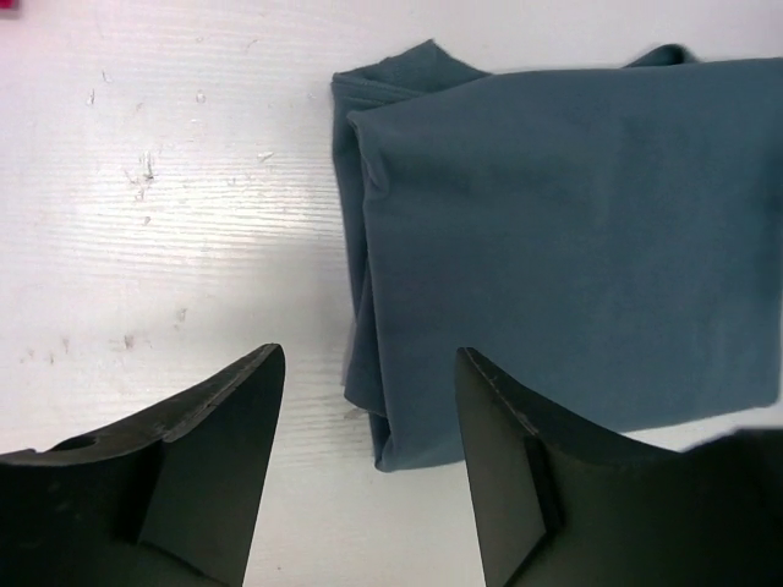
Input: Euclidean distance, fingertips → the fabric near (575, 225)?
Output: roughly 16.1 cm
